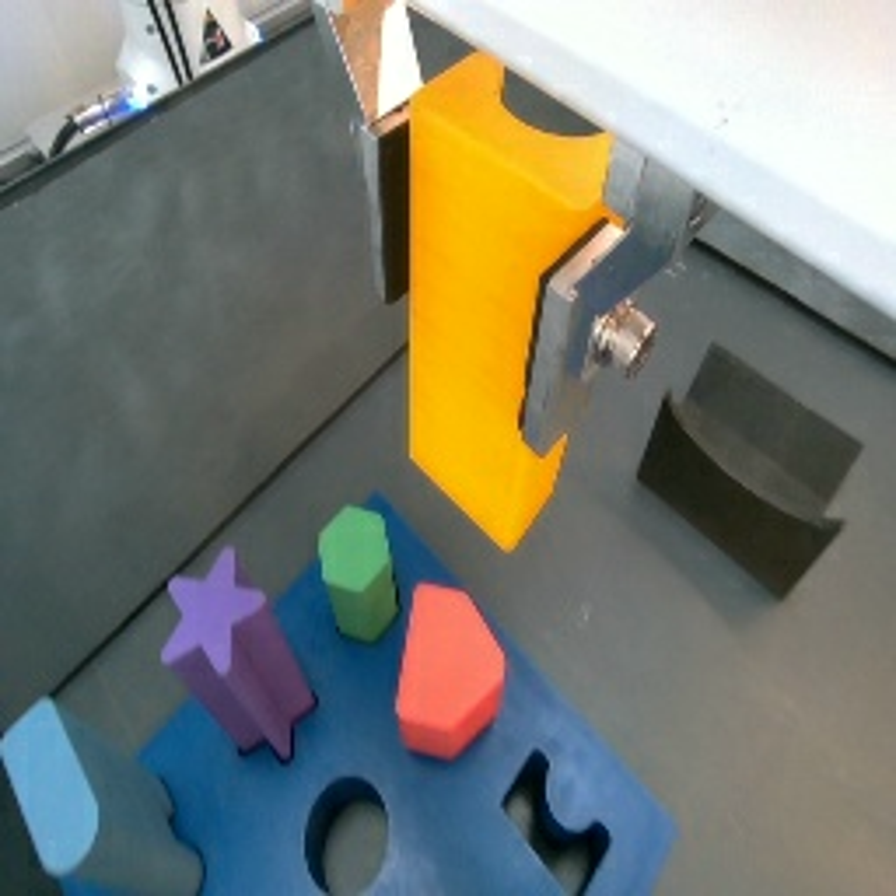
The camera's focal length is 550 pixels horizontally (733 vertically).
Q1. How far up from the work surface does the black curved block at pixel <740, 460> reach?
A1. 6.6 cm

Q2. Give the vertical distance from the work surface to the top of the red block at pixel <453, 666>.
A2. 10.1 cm

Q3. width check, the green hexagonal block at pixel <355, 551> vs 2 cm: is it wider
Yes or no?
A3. yes

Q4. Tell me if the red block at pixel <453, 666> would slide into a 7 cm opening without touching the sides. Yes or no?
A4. yes

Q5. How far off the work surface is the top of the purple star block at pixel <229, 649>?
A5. 15.0 cm

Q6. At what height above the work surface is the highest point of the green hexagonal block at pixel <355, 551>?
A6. 10.0 cm

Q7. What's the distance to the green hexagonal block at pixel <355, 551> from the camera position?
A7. 29.6 cm

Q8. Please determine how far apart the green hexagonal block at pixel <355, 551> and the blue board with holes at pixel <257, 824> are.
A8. 11.7 cm

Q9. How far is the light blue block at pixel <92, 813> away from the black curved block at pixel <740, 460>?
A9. 44.2 cm

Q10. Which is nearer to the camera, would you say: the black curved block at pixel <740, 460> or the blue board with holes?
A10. the blue board with holes

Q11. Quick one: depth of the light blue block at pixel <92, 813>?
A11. 19.5 cm

